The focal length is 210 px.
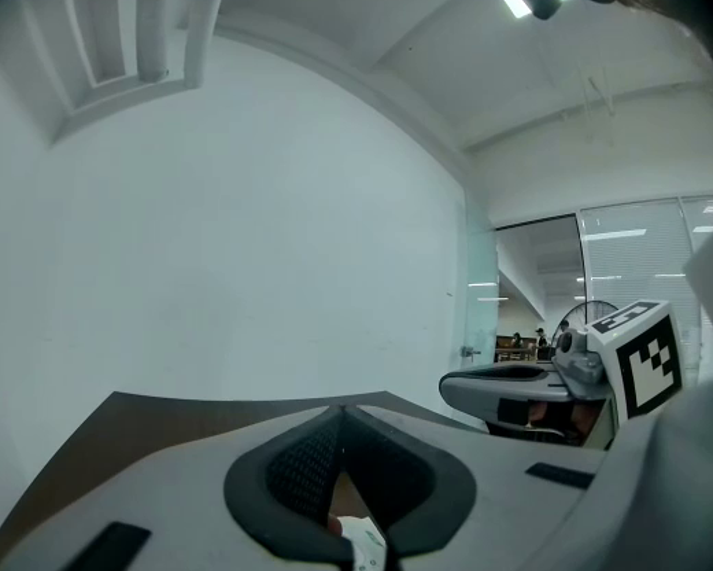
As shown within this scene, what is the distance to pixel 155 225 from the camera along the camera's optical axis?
0.551 meters

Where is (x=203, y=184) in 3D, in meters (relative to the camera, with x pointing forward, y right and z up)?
(0.664, -0.589, 0.413)

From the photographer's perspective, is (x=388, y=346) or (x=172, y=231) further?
(x=388, y=346)

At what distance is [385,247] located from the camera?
121.5cm

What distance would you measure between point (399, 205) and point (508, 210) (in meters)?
1.887

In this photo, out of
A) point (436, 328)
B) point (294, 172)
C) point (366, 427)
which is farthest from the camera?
point (436, 328)

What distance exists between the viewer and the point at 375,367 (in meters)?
1.075

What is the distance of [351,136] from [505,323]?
538.1 centimetres

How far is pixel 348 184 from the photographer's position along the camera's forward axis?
1.100 m

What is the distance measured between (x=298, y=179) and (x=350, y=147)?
459 mm

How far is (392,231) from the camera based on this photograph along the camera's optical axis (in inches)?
49.97

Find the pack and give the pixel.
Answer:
(364, 551)

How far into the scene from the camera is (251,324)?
729 mm

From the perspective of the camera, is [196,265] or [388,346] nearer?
[196,265]

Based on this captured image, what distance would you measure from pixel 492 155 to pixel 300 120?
2.785 m

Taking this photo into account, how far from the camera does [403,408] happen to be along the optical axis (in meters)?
0.860

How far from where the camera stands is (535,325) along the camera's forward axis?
4.248 meters

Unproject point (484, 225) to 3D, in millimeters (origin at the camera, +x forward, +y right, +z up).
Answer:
(2199, 1476, 709)
